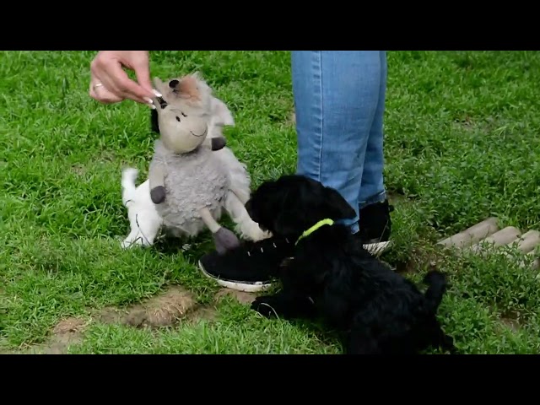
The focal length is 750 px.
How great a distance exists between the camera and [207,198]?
2910mm

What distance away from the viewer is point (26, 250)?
3.13 meters

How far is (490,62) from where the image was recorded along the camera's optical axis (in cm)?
540

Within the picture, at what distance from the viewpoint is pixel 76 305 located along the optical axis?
286 cm

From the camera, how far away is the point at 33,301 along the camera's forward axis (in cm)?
285

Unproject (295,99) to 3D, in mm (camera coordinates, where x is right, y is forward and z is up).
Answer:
(93, 2707, 375)

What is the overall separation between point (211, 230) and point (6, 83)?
2217 mm

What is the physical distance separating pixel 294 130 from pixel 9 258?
1783mm

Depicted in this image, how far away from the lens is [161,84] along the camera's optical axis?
2.88 metres

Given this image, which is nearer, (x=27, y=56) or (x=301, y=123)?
(x=301, y=123)

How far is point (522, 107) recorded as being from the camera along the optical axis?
4707 millimetres

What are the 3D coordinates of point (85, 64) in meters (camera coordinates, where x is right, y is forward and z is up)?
(-1.19, 4.80, 0.89)

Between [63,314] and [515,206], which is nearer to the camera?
[63,314]

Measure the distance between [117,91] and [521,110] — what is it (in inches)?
116

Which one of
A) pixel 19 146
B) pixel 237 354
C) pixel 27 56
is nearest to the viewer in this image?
pixel 237 354

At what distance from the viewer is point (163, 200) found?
9.45 ft

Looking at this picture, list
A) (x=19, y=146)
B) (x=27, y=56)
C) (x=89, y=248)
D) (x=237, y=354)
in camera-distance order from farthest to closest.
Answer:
(x=27, y=56) → (x=19, y=146) → (x=89, y=248) → (x=237, y=354)

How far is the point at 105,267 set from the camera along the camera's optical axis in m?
3.02

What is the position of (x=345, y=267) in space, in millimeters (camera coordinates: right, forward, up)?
(268, 2648, -229)

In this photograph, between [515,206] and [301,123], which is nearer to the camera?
[301,123]

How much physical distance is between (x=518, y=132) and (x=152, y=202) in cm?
239

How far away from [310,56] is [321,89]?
121mm

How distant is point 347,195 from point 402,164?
119 centimetres
